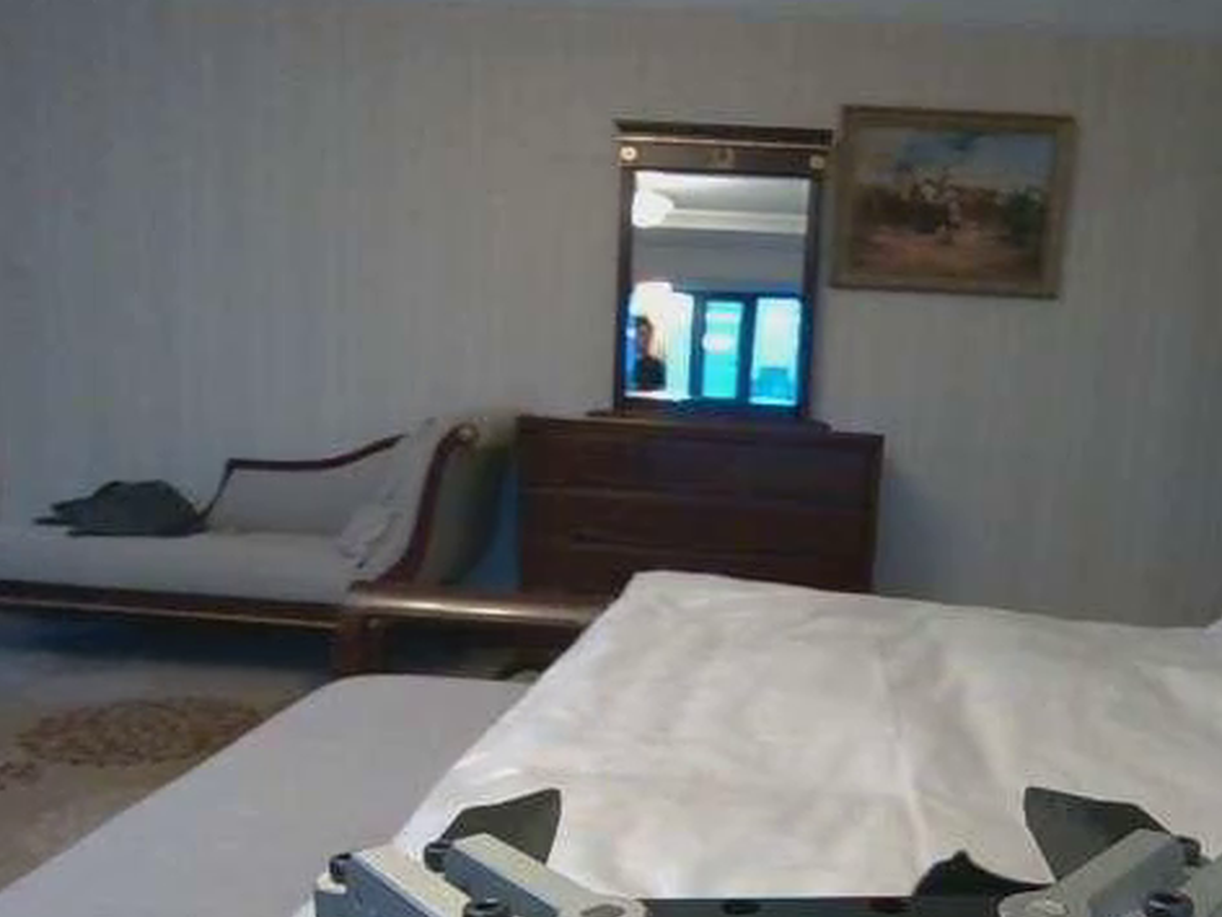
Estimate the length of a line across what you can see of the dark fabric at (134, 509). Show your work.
True size ~ 47.8 cm
Edge pixels: (53, 509), (195, 509)
Size in the image = 195 - 53 = 142 px
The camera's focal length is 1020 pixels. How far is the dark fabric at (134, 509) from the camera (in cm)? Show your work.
Distance from the camera = focal length * true size / size in the image = 1020 * 47.8 / 142 = 343.4 cm
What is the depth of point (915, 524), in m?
3.705
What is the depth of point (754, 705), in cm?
109.0
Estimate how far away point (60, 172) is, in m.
3.617
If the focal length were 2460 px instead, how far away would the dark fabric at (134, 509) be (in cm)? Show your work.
Distance from the camera = focal length * true size / size in the image = 2460 * 47.8 / 142 = 828.1 cm
